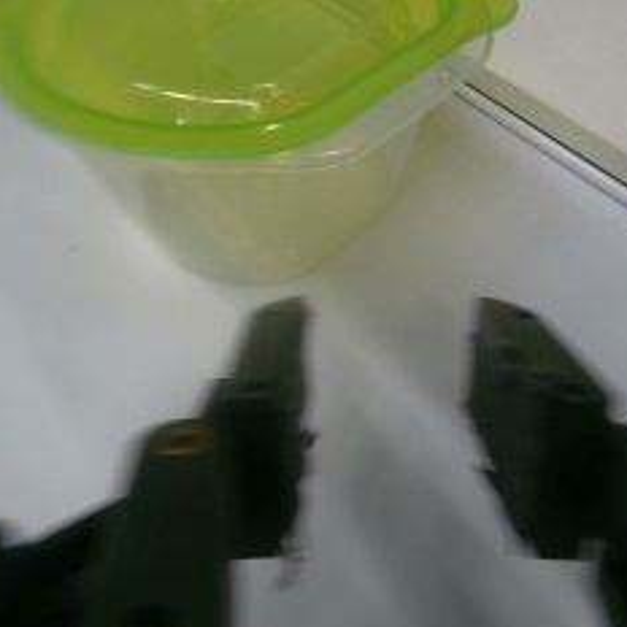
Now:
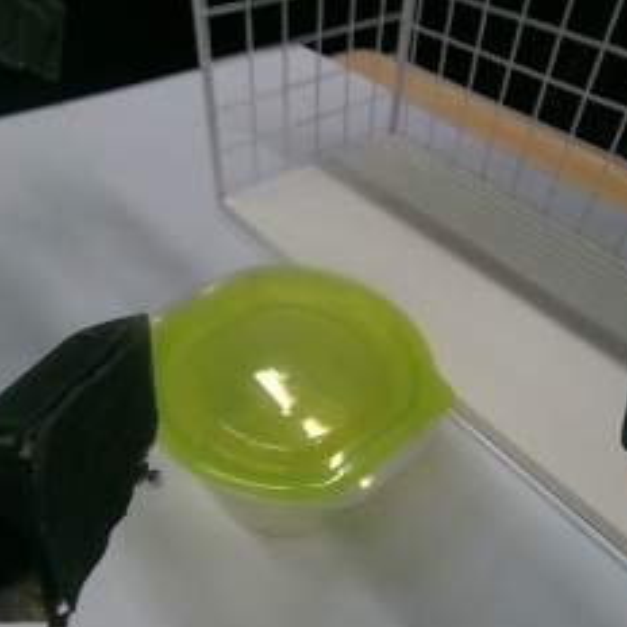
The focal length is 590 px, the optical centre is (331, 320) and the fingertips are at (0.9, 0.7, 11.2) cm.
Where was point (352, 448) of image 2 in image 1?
[323, 92]
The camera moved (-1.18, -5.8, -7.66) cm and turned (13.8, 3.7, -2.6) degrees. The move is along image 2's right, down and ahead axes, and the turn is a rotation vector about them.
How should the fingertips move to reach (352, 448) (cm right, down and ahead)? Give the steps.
Match in image 1: (323, 92)
Lens distortion: small
With the camera's turn undone = (323, 92) rotated by (-13.8, -3.7, 2.6) degrees = (293, 243)
Parallax in y = 243 - 448 = -205 px
Pixels from centre = 243 - 320 = -77 px
Depth = (focal length * move down - pixels from centre * move ahead) / parallax = (590 * (-5.8) - (-77) * (-7.66)) / (-205) = (-3422 - 589.82) / (-205) = -4011.82 / (-205) = 19.6 cm
Right of the camera = (x - centre x) * depth / focal length = (352 - 331) * 19.6 / 590 = 0.7 cm
Down from the camera = (y - centre y) * depth / focal length = (448 - 320) * 19.6 / 590 = 4.3 cm
From the fingertips = (right, down, depth) - fingertips = (0.7, 4.3, 19.6) - (0.9, 0.7, 11.2) = (-0.2, 3.6, 8.4) cm
Is that point where the fingertips would close? no
